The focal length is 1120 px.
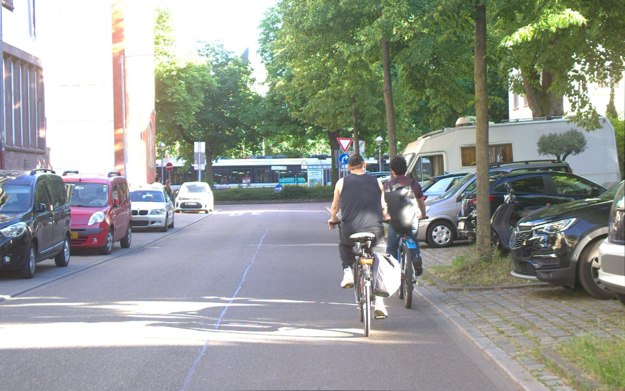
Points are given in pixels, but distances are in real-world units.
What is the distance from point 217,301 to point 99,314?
169cm

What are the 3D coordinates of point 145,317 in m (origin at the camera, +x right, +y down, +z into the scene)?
(-1.82, 1.37, 12.27)

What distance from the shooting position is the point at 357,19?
3061 cm

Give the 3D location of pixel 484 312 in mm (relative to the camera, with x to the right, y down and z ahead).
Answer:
(1902, 1320, 12216)

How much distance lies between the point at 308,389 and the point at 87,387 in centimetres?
164

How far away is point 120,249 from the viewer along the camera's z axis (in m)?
25.2

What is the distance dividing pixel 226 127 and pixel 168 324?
6478 cm

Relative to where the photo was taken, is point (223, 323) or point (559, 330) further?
point (223, 323)

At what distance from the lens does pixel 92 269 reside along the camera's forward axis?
67.1 ft

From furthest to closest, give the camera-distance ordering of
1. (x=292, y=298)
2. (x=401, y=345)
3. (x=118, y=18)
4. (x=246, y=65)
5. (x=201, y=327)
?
(x=246, y=65) > (x=118, y=18) > (x=292, y=298) > (x=201, y=327) > (x=401, y=345)

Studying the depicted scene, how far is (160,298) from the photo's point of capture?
14344 millimetres

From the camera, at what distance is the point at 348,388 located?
8126 millimetres

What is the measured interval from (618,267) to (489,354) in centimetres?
201

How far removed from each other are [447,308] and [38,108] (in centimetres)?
2317

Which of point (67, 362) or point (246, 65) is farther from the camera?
point (246, 65)

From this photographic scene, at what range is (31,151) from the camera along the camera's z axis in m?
32.3

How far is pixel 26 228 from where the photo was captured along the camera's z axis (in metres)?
17.8

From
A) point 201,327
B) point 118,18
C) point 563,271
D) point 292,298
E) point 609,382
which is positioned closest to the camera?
point 609,382

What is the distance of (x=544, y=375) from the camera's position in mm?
8450

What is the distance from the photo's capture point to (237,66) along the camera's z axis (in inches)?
2925

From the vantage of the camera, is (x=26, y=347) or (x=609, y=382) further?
(x=26, y=347)

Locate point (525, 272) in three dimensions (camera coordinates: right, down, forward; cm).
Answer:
(254, 94, 1317)

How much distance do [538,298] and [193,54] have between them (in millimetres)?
56974
